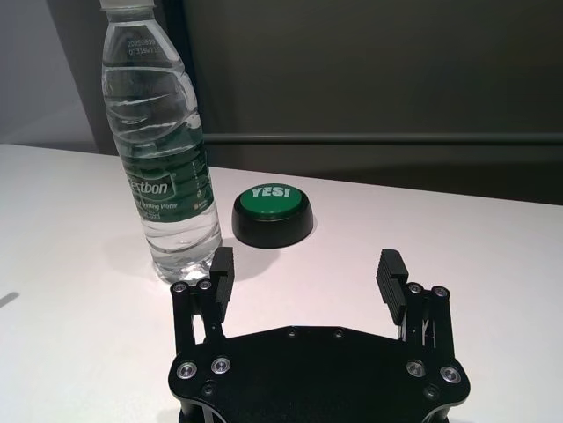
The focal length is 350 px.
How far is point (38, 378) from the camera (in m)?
0.234
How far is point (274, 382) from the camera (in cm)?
9.7
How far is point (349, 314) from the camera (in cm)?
26.6
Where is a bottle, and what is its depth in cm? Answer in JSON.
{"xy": [149, 96], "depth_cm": 21.7}
